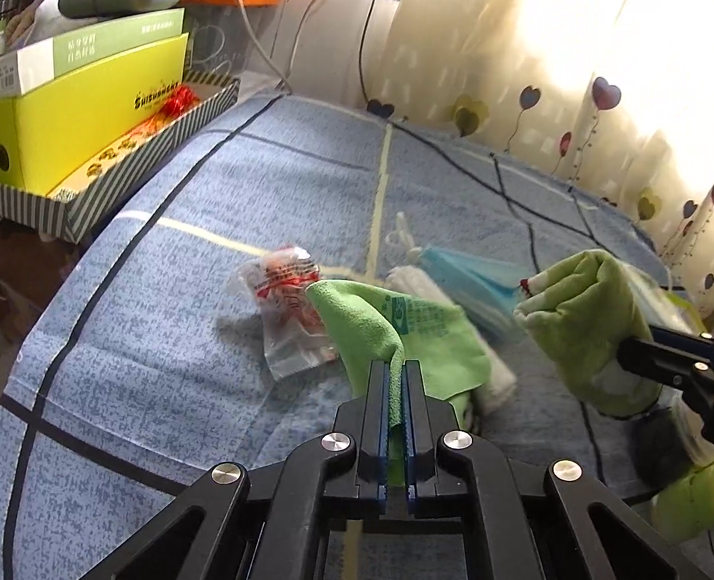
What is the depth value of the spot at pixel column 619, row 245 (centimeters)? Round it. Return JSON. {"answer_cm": 46}
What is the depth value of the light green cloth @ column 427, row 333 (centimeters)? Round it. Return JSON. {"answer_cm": 16}
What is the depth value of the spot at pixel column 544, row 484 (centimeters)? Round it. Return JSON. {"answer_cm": 6}
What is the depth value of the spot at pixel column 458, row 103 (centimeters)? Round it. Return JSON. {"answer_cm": 50}
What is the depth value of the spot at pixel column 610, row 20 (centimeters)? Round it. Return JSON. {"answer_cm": 35}
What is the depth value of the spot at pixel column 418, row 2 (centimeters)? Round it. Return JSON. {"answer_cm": 37}
